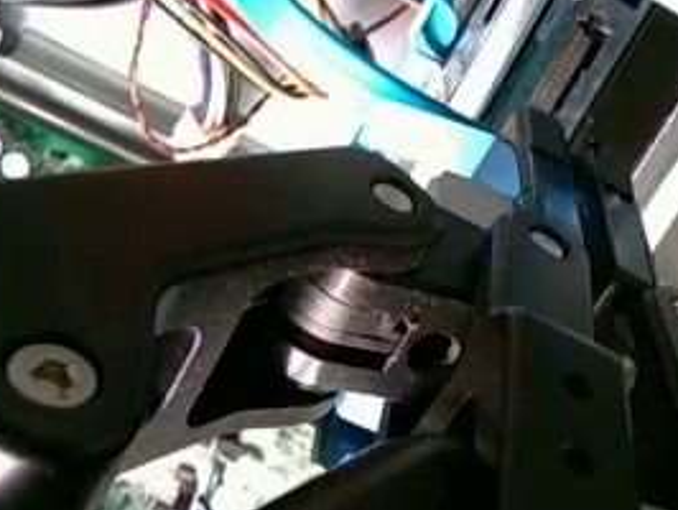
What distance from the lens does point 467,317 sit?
0.112 m

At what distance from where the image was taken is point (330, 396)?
0.378 feet

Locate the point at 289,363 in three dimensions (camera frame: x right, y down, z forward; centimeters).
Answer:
(-0.5, 1.2, 11.2)

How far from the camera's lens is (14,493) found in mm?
72

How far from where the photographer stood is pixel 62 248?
87 millimetres

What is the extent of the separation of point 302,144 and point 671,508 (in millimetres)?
241

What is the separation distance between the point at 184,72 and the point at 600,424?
0.252 metres

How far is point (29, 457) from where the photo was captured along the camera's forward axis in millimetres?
71

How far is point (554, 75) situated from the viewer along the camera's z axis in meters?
0.167

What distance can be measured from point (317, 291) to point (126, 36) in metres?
0.232

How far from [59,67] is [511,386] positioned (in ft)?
0.864

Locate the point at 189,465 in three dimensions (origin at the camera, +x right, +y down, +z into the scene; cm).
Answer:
(-5.0, 7.3, 36.1)

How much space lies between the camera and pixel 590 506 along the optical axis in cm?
7.9

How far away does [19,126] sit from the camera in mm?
318

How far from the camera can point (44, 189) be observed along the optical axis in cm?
9.2

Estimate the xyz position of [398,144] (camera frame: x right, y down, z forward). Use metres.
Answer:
(0.010, -0.018, 0.168)
